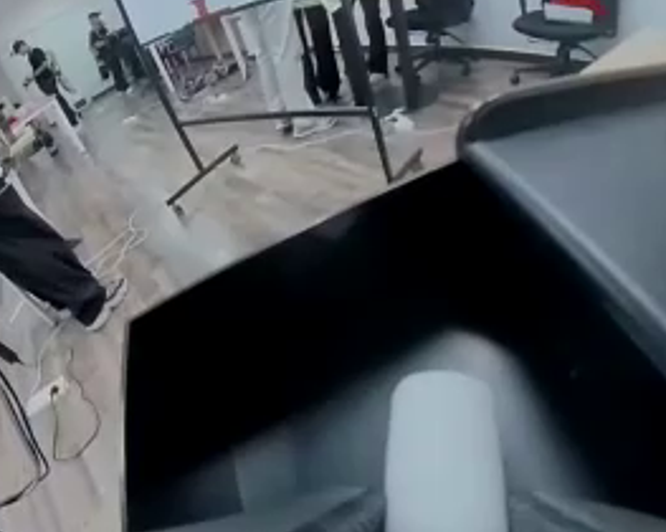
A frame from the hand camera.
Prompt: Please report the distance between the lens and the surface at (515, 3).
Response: Roughly 2.34 m.

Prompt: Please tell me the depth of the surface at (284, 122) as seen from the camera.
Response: It's 2.67 m away.

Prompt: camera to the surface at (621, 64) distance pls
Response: The depth is 0.31 m.

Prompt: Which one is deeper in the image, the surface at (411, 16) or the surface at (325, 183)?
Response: The surface at (411, 16) is further.

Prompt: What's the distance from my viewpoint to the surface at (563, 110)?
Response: I'd say 0.13 m.

